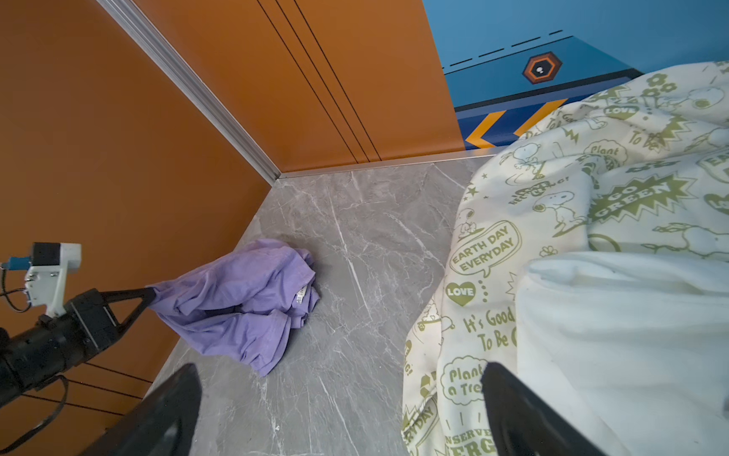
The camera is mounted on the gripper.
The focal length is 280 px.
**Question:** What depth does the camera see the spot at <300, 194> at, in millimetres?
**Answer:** The spot at <300, 194> appears at a camera distance of 765 mm.

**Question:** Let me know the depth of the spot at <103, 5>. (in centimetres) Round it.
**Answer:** The estimated depth of the spot at <103, 5> from the camera is 55 cm.

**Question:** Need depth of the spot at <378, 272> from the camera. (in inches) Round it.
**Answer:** Along the camera's viewing axis, the spot at <378, 272> is 20 in out.

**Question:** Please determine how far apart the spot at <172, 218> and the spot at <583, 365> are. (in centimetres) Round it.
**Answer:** The distance separating the spot at <172, 218> and the spot at <583, 365> is roughly 82 cm.

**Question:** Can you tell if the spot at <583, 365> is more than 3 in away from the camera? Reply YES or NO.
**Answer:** YES

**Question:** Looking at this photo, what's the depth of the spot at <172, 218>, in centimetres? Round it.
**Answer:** The spot at <172, 218> is at a depth of 70 cm.

